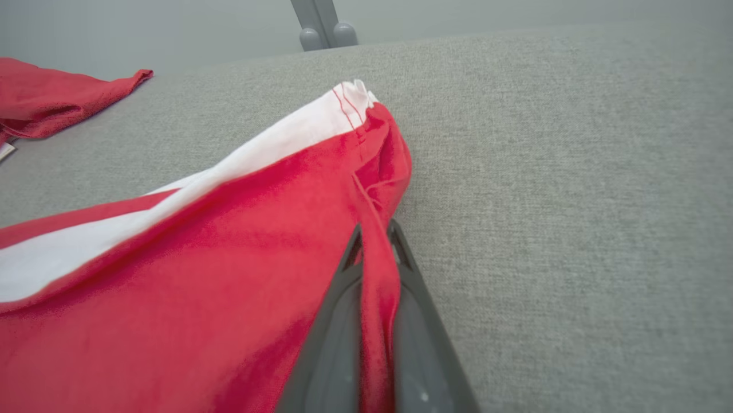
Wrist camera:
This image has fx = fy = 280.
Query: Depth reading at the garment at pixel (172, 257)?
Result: It's 13.0 centimetres away.
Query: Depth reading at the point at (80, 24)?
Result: It's 55.4 centimetres away.
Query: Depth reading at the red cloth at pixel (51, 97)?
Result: It's 23.7 centimetres away.
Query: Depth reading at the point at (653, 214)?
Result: It's 11.2 centimetres away.
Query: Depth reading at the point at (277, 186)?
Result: It's 13.6 centimetres away.
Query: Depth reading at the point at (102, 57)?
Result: It's 62.5 centimetres away.
